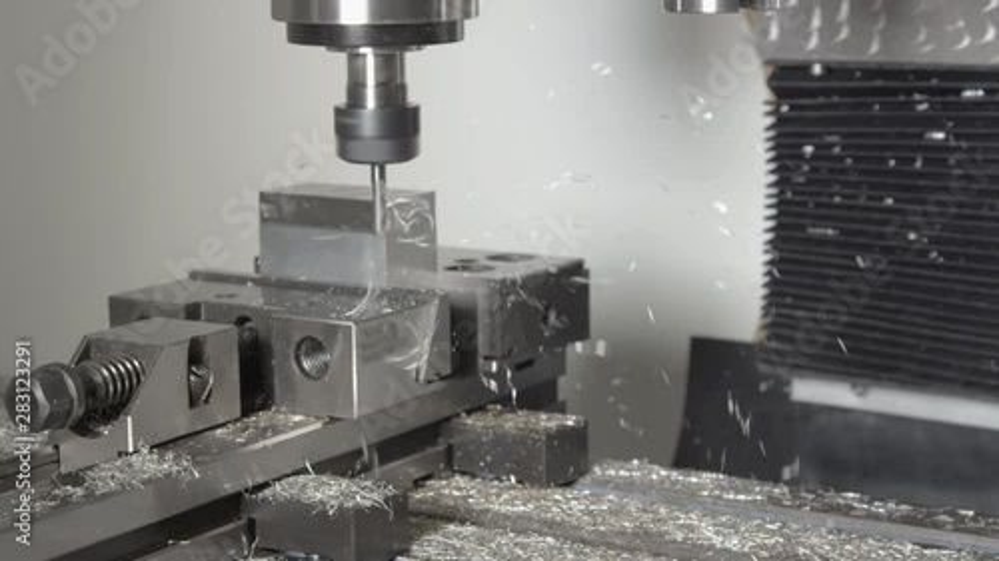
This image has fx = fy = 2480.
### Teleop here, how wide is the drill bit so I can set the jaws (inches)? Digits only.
0.2

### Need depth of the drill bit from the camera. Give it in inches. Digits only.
34.7

